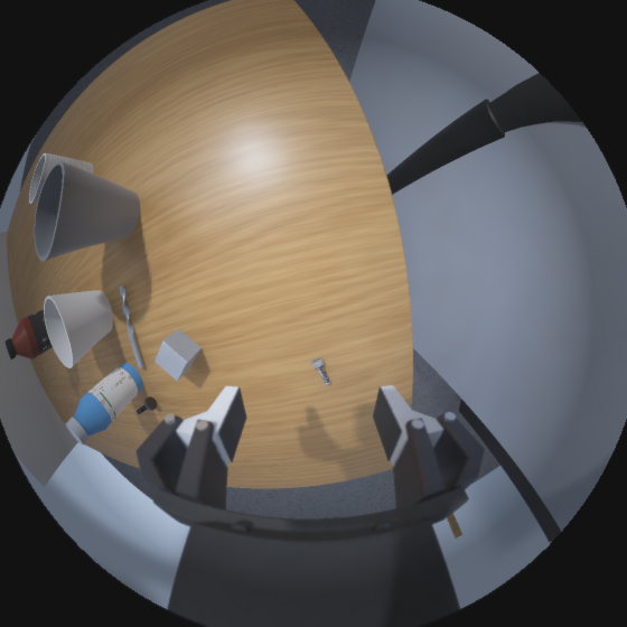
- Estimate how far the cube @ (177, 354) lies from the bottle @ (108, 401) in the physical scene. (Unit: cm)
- 13.0 cm
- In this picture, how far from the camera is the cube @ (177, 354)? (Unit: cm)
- 15.8 cm
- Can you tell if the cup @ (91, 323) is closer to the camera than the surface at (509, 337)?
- Yep
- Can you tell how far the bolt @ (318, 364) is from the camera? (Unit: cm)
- 18.7 cm
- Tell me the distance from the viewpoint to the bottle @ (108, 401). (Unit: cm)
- 13.5 cm
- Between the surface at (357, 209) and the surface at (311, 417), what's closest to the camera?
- The surface at (357, 209)
